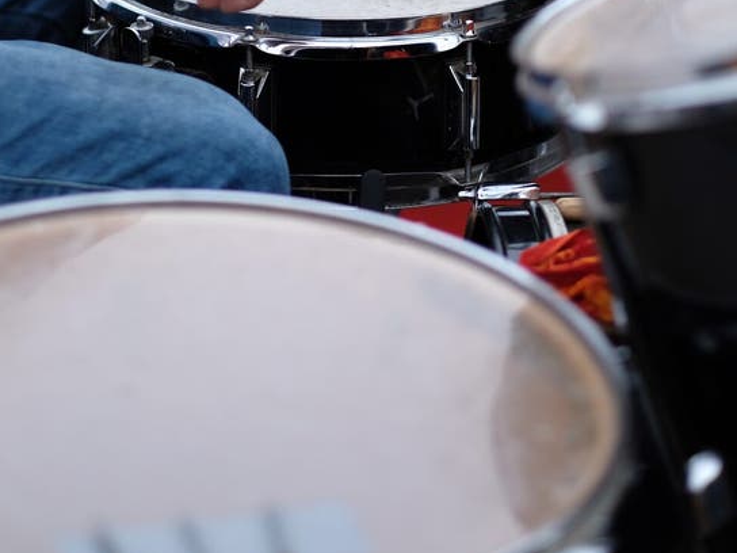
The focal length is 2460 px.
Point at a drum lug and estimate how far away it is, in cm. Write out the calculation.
Location: (468, 103)
Endpoints: (465, 61), (470, 156)
Size in the image = √((470 - 465)² + (156 - 61)²) = 95 px
Real size ≈ 6.8 cm
Depth = focal length · real size / size in the image = 2460 · 6.8 / 95 = 176.1 cm
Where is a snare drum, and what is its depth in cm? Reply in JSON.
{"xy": [371, 35], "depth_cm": 173.5}
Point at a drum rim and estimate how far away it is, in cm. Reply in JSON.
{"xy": [363, 29], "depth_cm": 173.2}
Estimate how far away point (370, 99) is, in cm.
175.1
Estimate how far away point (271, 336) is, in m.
1.356
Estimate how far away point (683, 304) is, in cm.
134.7
